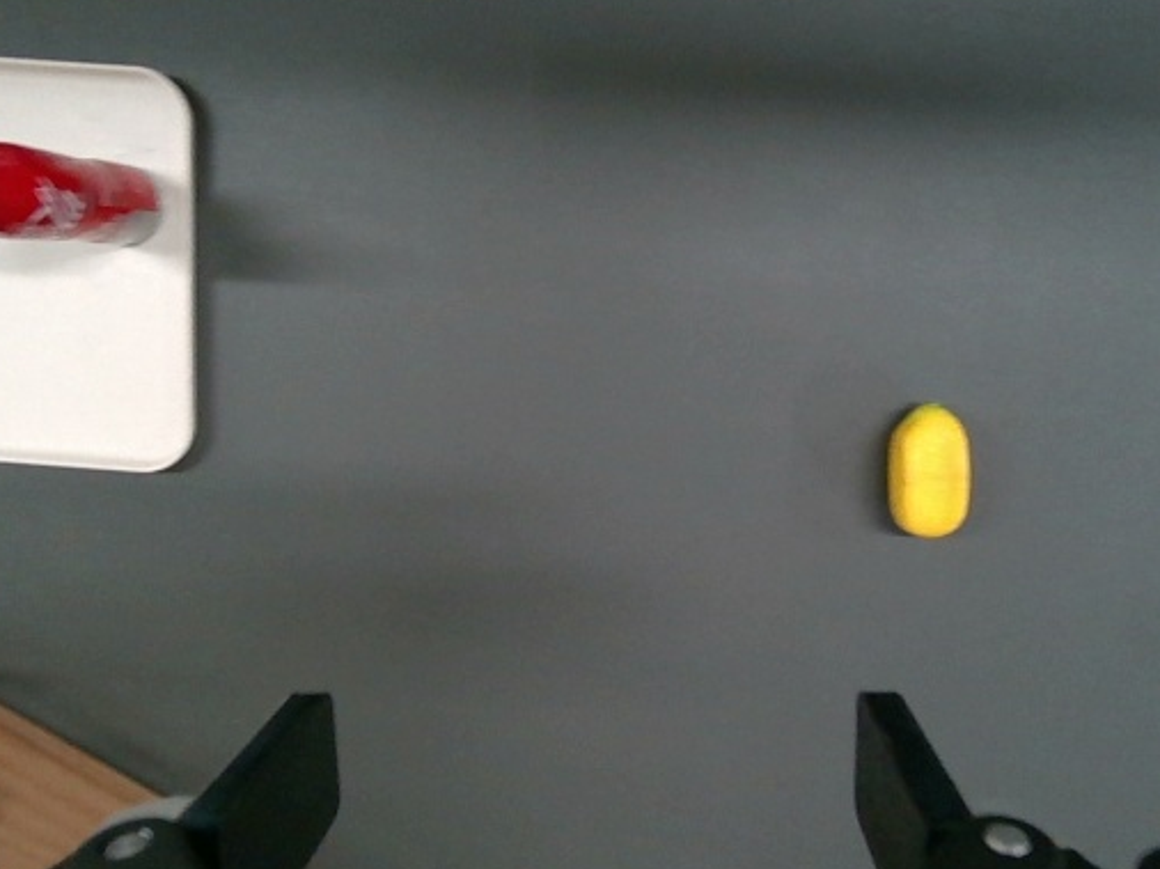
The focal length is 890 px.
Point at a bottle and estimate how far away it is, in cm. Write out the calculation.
Location: (5, 189)
Opposite edges: (25, 238), (30, 146)
Apparent span = sqrt((30 - 25)^2 + (238 - 146)^2) = 92 px
True span: about 4.7 cm
Depth = focal length * true span / apparent span = 890 * 4.7 / 92 = 45.5 cm
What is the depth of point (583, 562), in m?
0.61
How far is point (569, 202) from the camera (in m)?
0.58
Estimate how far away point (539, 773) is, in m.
0.64
